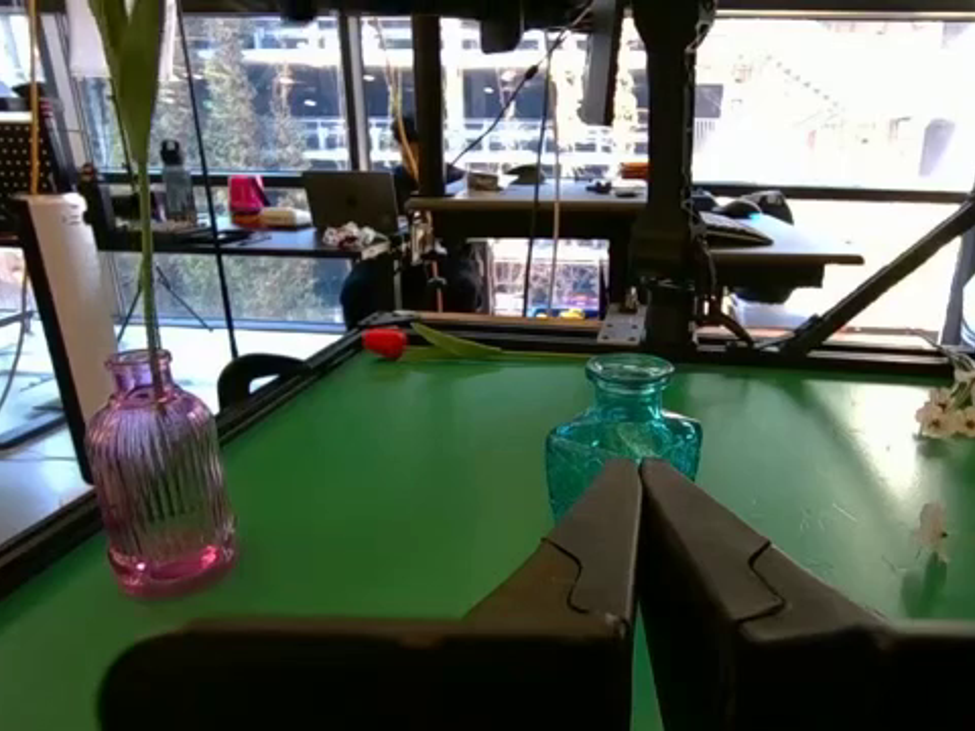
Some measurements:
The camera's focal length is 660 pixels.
What's the approach distance from the fingertips to the pink vase?
a. 21.2 cm b. 10.4 cm c. 43.2 cm
a
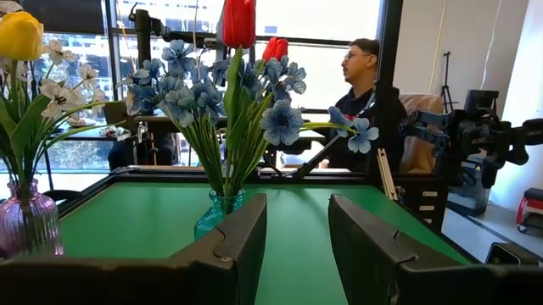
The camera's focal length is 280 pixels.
What's the approach distance from the fingertips to the green leaf at <19, 135>?
a. 19.5 cm b. 27.9 cm c. 39.9 cm d. 13.6 cm
a
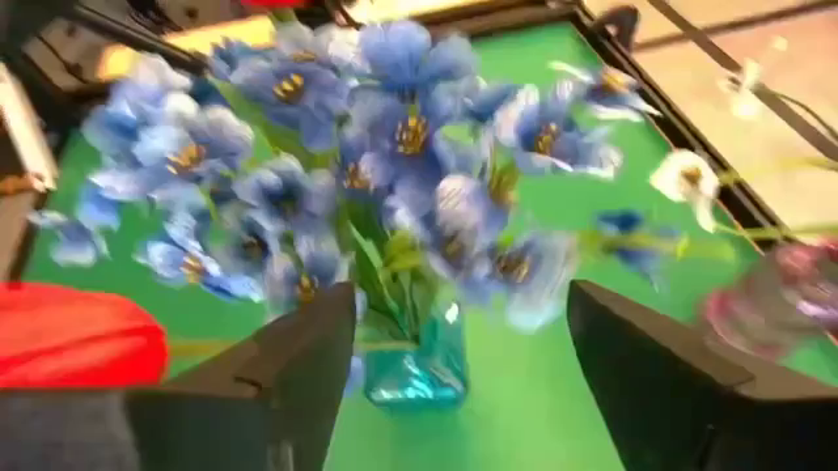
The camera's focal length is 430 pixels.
What's the approach distance from the fingertips to the blue vase at <417, 377>?
a. 24.6 cm b. 12.7 cm
b
